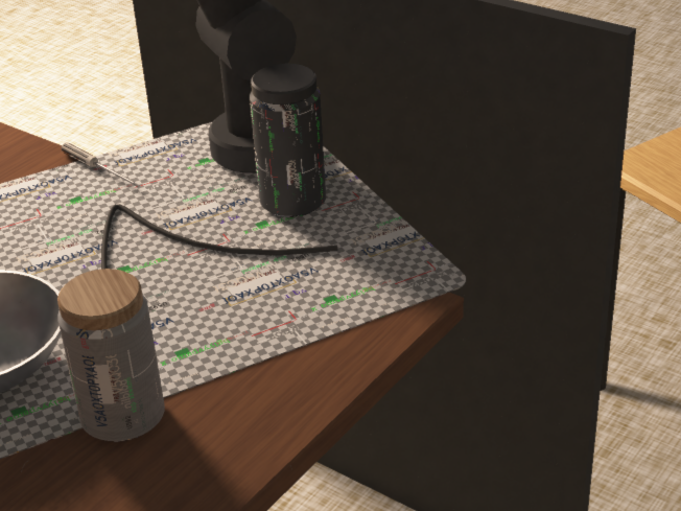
[INFO] estimated 3D distance, the jar @ column 288, row 139 to the screwdriver @ column 89, row 159 (cm): 29
[INFO] farther from viewpoint the spot at pixel column 139, row 433 vs the screwdriver @ column 89, row 159: screwdriver @ column 89, row 159
[INFO] the spot at pixel column 383, row 163 distance from the spot at pixel column 79, row 157 (cm): 41
